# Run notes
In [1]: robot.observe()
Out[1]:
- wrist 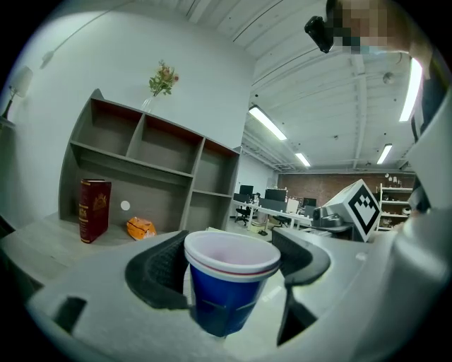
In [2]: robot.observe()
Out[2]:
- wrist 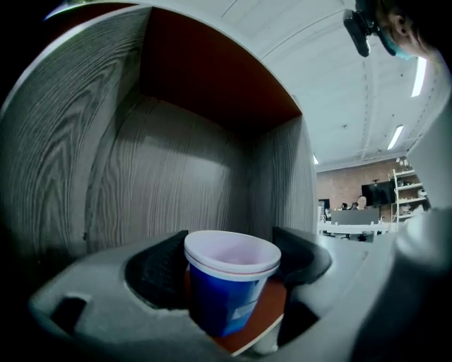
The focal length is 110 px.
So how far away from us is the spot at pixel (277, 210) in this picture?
~16 centimeters
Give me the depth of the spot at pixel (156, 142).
~13 centimeters
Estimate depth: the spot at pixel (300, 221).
~13 centimeters
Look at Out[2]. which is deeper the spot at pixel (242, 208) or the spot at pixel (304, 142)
the spot at pixel (242, 208)
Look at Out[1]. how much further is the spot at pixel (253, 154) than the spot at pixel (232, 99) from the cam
~354 centimeters
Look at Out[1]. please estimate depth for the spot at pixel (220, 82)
~73 centimeters
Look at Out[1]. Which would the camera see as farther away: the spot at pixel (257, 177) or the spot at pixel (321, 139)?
the spot at pixel (257, 177)
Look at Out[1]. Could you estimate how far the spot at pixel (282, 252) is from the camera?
~9 centimeters
